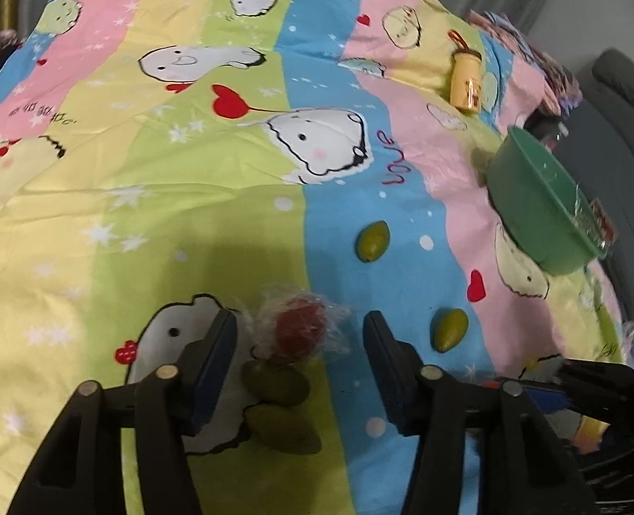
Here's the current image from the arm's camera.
Depth estimate for pixel 327,43, please. (Unit: centimetres) Roughly is fine. Spell it out.

Forty centimetres

farther from camera: pixel 297,463 than pixel 456,232?

Nope

I need to know: is pixel 505,357 over 40 centimetres from the camera?

Nope

